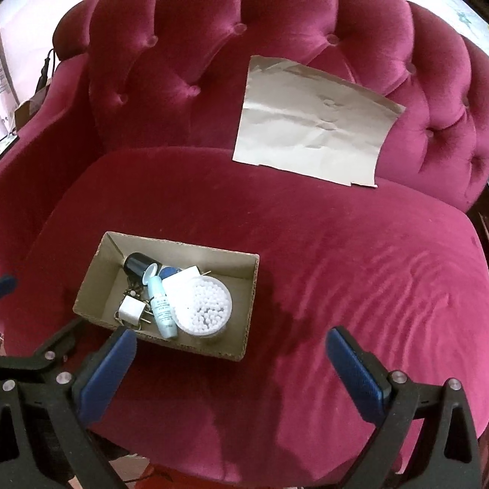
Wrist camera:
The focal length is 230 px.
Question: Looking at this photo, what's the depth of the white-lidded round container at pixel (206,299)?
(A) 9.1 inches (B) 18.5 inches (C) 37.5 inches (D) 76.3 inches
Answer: (A)

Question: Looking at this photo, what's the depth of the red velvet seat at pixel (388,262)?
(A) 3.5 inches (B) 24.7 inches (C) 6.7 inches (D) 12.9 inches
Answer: (D)

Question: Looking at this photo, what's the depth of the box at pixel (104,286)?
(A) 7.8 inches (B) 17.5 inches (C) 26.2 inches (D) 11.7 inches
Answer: (D)

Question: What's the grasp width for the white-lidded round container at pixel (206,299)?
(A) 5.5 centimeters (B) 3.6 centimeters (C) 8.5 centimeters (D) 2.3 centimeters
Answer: (A)

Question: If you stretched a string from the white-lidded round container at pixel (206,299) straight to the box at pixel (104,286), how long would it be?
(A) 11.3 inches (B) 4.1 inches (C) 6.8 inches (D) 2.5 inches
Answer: (C)

